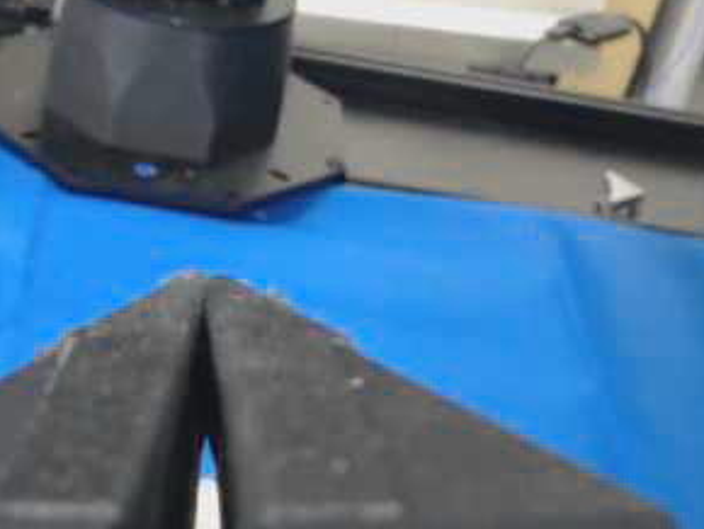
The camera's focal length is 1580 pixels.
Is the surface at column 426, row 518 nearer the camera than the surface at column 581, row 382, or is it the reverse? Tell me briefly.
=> the surface at column 426, row 518
